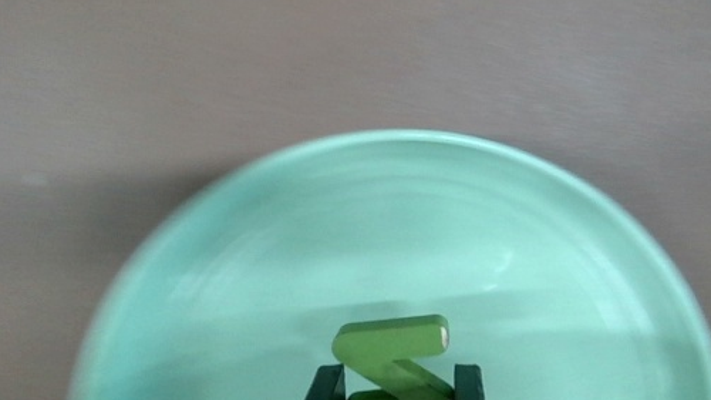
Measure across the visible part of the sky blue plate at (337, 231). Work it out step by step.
True span ≈ 18.1 cm
Opposite edges: (100, 309), (704, 324)
Span in pixels = √((704 - 100)² + (324 - 309)²) = 604 px
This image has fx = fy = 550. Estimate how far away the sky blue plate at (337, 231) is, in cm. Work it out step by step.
Depth = focal length · true span / span in pixels = 550 · 18.1 / 604 = 16.5 cm
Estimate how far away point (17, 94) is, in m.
0.177
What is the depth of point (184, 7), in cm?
17.7
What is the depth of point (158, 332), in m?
0.172
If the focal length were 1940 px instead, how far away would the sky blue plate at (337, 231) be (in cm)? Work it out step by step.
Depth = focal length · true span / span in pixels = 1940 · 18.1 / 604 = 58.1 cm
